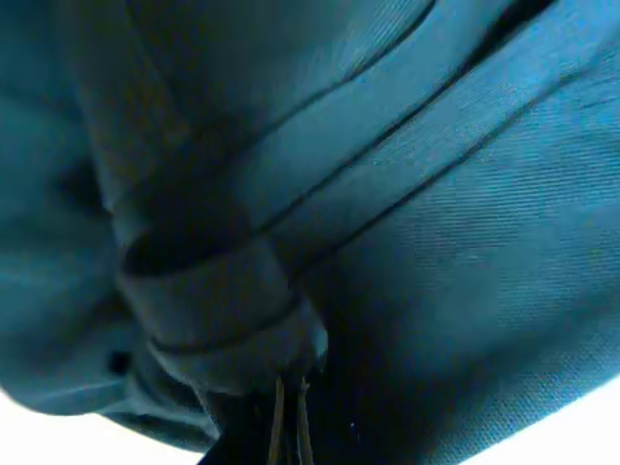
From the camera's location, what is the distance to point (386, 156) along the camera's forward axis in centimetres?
12.8

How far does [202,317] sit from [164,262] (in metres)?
0.02

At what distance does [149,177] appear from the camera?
0.11m

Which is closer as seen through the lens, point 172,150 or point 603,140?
point 172,150

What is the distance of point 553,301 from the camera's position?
15.1 cm

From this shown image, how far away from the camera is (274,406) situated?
0.07 metres

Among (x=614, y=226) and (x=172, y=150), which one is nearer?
(x=172, y=150)

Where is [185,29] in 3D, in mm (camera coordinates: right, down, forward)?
(-32, -53, 107)

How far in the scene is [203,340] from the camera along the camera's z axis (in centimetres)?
10.4

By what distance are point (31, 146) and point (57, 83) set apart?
0.02 m

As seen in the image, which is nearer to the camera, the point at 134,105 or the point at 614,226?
the point at 134,105

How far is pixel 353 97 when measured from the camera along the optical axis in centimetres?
12.1

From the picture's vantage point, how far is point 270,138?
0.391 feet

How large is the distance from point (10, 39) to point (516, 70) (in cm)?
14.1

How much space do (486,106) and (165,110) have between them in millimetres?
95

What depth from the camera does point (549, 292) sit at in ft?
0.49

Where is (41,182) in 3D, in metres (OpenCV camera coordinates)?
(-0.082, -0.015, 0.123)
